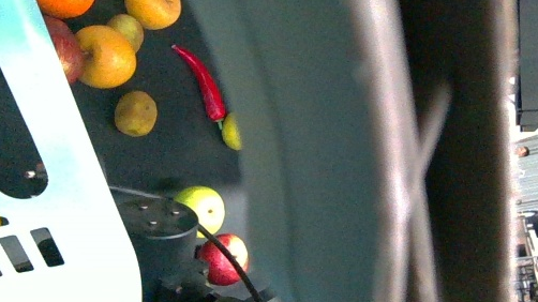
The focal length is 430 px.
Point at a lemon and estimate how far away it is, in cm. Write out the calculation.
Location: (135, 109)
Opposite edges: (136, 91), (136, 136)
Span in pixels = 136 - 91 = 45 px
Real span ≈ 5.5 cm
Distance = focal length · real span / span in pixels = 430 · 5.5 / 45 = 52.6 cm
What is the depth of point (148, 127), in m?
0.53
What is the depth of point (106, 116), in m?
0.51
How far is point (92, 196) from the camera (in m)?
0.19
